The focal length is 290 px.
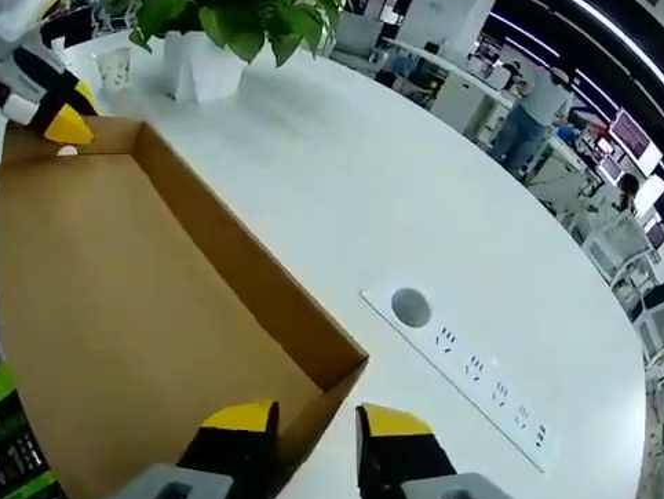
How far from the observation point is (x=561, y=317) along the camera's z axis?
34.1 centimetres

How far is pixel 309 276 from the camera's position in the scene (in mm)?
246

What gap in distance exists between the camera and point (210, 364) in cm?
14.2

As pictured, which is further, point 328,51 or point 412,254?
point 328,51

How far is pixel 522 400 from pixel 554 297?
226 millimetres

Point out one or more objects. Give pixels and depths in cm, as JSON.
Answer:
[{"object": "white socket panel", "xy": [469, 367], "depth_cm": 23.6}]

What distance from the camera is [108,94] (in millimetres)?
362

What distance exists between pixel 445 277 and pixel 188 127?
1.251 feet

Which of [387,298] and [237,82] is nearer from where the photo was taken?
[387,298]

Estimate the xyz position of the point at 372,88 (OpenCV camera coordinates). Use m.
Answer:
(0.114, -0.434, 0.694)

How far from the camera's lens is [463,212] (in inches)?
15.98

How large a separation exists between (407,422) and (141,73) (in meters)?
0.720

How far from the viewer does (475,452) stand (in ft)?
0.596

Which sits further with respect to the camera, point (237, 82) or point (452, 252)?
point (237, 82)

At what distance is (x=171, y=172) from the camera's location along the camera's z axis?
212mm

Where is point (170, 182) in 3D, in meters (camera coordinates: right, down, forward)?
(-0.135, -0.059, 0.213)

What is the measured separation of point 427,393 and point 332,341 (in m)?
0.110

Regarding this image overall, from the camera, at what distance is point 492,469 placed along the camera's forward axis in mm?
173
